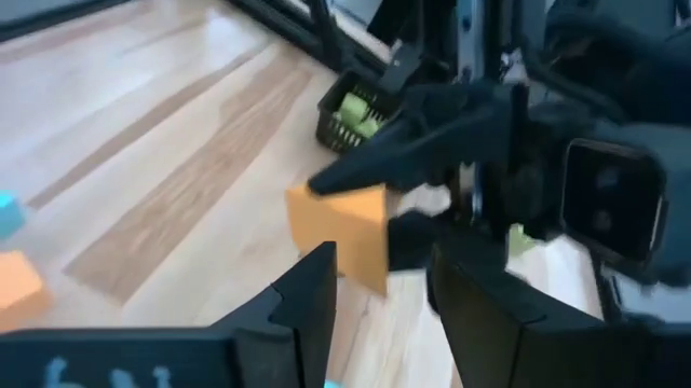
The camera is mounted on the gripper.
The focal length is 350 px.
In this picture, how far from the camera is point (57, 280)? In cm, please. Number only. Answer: 21.9
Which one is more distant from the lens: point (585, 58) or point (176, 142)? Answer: point (176, 142)
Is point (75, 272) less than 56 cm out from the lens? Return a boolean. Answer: True
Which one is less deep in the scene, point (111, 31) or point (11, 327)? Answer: point (11, 327)
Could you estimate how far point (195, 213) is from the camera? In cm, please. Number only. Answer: 28.9
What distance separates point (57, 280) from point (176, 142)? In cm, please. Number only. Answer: 14.7
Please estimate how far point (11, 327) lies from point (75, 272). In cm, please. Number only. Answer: 4.0
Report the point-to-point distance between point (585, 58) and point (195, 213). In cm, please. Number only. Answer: 29.6
